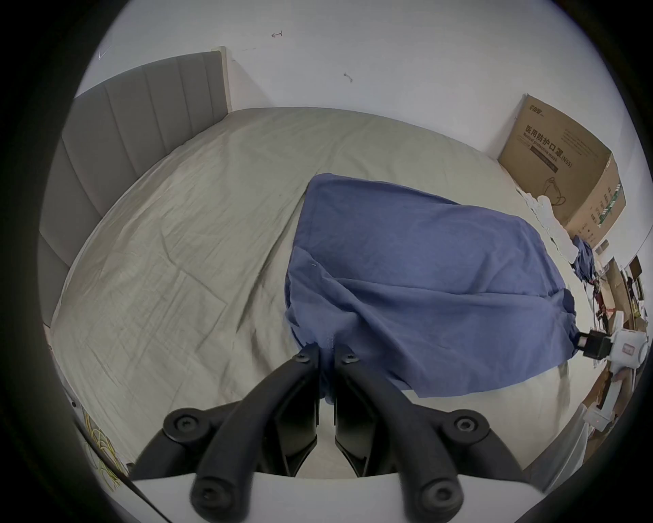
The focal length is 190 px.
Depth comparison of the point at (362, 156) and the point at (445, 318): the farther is the point at (362, 156).
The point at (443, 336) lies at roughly seventeen centimetres from the camera.
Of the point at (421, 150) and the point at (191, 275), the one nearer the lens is the point at (191, 275).
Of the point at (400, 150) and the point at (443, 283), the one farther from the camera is the point at (400, 150).
